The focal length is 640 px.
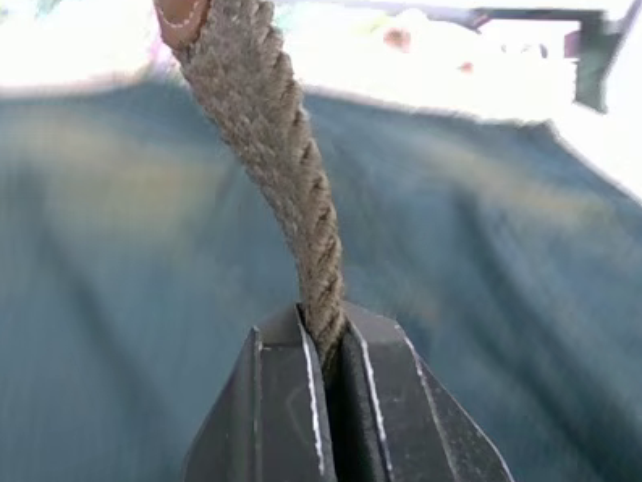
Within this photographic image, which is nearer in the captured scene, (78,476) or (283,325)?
(283,325)

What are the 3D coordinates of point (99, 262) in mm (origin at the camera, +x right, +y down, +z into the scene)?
(-95, 9, 264)

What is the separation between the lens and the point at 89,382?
0.21 meters

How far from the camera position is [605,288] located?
1.195 ft

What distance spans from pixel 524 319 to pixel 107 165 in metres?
0.23

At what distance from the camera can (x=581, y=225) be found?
427 mm

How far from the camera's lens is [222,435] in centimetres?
6.7

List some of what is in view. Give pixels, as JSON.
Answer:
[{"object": "dark brown braided belt", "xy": [262, 126]}]

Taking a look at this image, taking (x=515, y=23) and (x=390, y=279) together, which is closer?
(x=390, y=279)

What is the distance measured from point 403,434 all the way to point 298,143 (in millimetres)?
37

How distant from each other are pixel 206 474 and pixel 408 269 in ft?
0.86

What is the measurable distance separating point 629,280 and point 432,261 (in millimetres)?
134

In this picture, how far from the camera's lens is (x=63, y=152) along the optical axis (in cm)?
33.6

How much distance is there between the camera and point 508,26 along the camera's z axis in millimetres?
925

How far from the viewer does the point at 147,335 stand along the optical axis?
23.8 cm

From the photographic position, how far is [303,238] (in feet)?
0.27

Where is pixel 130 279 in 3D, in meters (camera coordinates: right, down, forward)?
(-0.080, 0.016, 0.261)

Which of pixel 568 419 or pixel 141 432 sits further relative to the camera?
pixel 568 419
